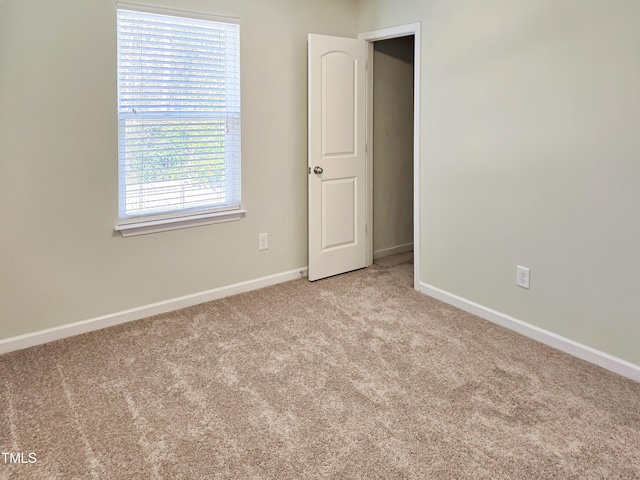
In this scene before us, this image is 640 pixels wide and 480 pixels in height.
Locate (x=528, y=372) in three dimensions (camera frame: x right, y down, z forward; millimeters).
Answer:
(1108, 704, 2504)

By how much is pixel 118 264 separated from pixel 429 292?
224 centimetres

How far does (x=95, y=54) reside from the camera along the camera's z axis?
2.80 meters

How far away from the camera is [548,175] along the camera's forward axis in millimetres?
2730

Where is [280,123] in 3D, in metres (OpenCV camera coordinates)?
(-0.31, -0.92, 3.71)

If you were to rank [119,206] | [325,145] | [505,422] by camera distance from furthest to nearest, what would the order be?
[325,145] > [119,206] > [505,422]

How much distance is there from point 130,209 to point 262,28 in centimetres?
164

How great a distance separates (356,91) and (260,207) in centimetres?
128

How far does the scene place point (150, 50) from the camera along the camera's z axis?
301cm

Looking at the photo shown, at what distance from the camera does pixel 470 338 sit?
2904 millimetres

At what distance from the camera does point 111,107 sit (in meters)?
2.91

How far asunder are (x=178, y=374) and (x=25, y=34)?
2.03 metres

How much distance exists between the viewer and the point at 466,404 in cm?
221

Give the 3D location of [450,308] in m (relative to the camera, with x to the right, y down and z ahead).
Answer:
(0.94, 0.49, 3.38)

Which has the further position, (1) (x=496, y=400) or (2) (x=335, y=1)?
(2) (x=335, y=1)

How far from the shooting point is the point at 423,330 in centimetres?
302

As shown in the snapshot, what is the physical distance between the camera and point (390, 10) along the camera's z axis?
3.68m

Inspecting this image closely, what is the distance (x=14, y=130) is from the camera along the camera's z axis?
8.54 ft

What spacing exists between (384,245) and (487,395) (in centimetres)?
248

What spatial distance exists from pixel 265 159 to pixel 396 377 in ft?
6.50

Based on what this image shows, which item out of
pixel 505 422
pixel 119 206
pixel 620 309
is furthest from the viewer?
pixel 119 206

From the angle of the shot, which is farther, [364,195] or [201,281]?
[364,195]

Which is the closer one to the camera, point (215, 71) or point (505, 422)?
point (505, 422)
